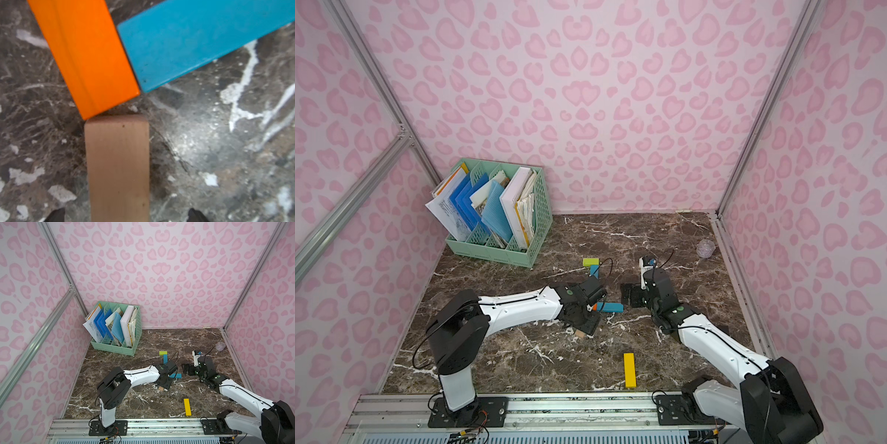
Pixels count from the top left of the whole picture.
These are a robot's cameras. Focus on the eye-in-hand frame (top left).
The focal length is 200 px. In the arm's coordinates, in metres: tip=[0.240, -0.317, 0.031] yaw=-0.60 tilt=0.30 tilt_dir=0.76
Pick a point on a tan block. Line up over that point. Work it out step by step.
Tan block: pixel (119, 177)
Spot straight below the gripper: (125, 218)
Offset right in the image ≈ -0.003 m
Offset up in the image ≈ 0.021 m
Image right, in the arm's axes = (cos(yaw), sin(yaw)) = (cos(-0.60), sin(-0.60)) = (0.825, -0.565)
Image up, in the arm's axes = (-sin(yaw), cos(yaw)) = (0.565, 0.825)
Move = offset right × image right + offset up × image up = -0.003 × (0.825, -0.565) + 0.021 × (0.565, 0.825) = (0.009, 0.019) m
Goal = tip + move = (0.240, -0.317) + (0.009, 0.019) = (0.249, -0.298) m
Length of the move = √(0.009² + 0.019²) = 0.021 m
Lined up already (within 0.02 m)? 0.021 ≥ 0.02, so no
